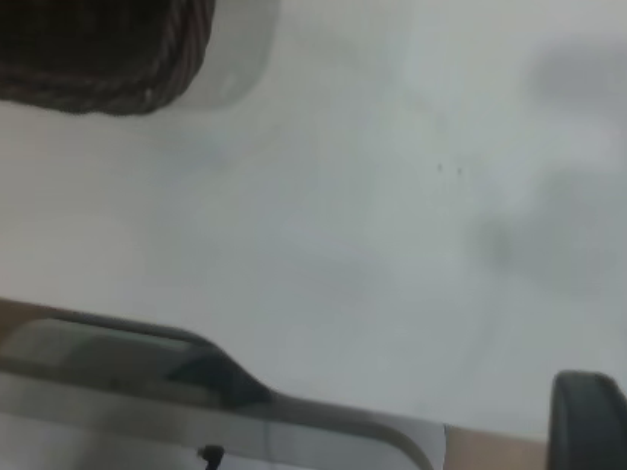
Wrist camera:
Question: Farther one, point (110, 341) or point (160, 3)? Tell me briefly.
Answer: Farther: point (110, 341)

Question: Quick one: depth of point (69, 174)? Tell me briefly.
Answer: The depth is 0.474 m.

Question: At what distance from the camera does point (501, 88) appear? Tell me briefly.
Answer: That's 0.428 m.

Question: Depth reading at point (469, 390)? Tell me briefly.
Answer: 0.453 m from the camera.

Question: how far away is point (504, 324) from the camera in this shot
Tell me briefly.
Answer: Point (504, 324) sits about 0.444 m away.

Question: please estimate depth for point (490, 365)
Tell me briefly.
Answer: Estimated at 0.449 m.

